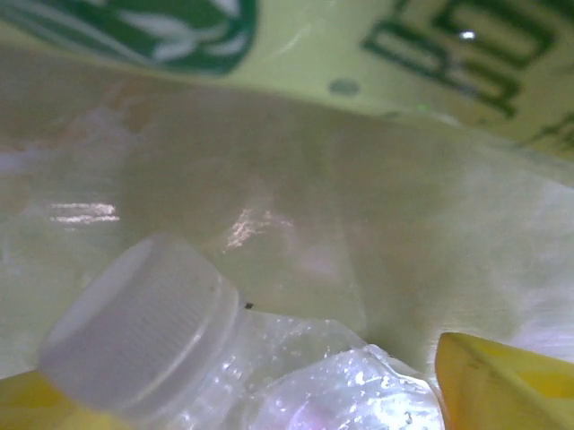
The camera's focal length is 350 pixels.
Say the depth of pixel (84, 242). In cm, please. Reply in plain English. 9.0 centimetres from the camera.
Say the depth of the crumpled white-capped bottle near (135, 336). In cm, please. Reply in plain English. 8.0 centimetres from the camera.
Say the depth of pixel (226, 150). In cm, please. Reply in plain English. 7.7 centimetres from the camera.
Say the depth of pixel (253, 194). In cm, please. Reply in plain English. 8.3 centimetres from the camera.
Say the depth of pixel (188, 162). In cm, please. Reply in plain English. 7.8 centimetres from the camera.
